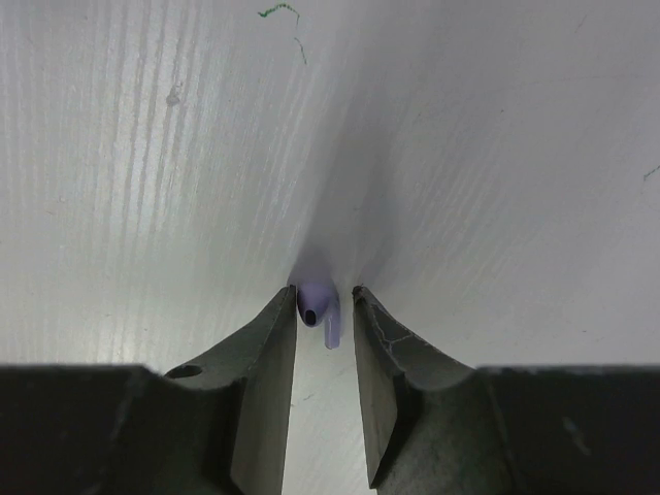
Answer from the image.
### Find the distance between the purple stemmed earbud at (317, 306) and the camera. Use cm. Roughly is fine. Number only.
15

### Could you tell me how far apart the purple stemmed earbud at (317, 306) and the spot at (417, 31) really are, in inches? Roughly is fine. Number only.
4

